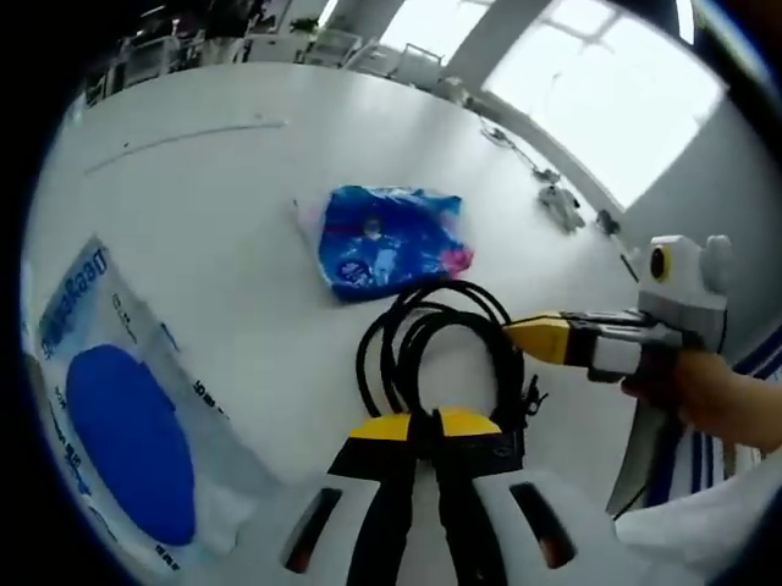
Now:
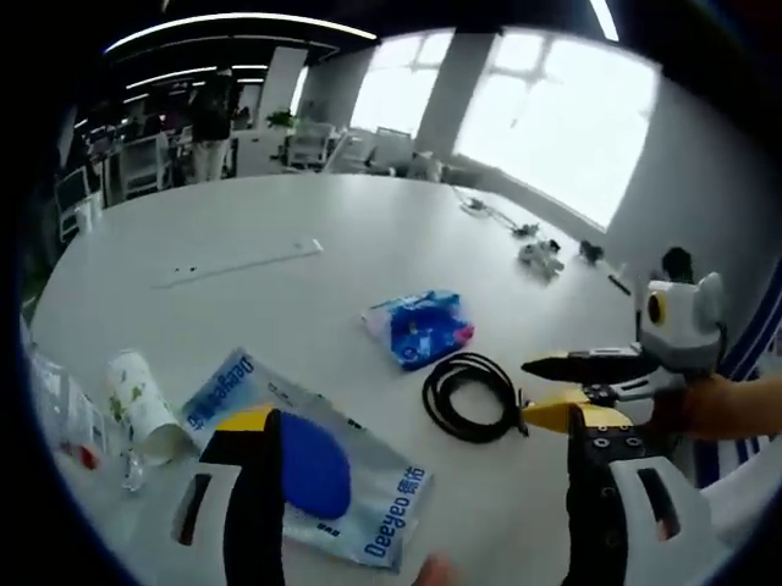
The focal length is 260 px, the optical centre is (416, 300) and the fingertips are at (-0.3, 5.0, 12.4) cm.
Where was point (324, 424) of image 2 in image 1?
[164, 382]
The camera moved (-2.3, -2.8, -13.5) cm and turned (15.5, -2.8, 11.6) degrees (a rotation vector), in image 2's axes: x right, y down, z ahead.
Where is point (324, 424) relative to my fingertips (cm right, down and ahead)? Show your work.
In image 1: (164, 382)
Lens distortion: too large to triangulate
Depth ≈ 19.8 cm
Right of the camera ≈ -8.0 cm
Down from the camera ≈ 10.8 cm
Offset = (right, down, depth) - fingertips = (-8.0, 10.8, 19.8) - (-0.3, 5.0, 12.4) = (-7.7, 5.8, 7.4) cm
Would closing now pinch that exact spot? no
